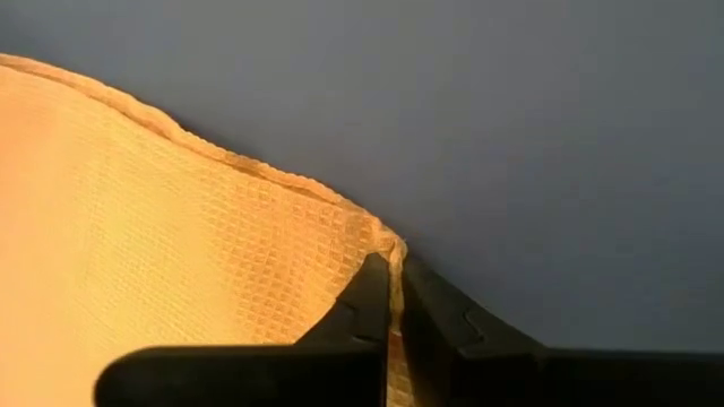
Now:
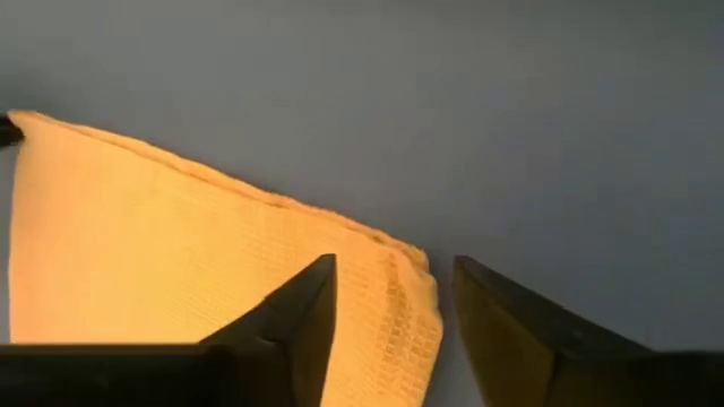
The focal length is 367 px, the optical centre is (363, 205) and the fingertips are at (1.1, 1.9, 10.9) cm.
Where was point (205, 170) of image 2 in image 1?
[164, 121]
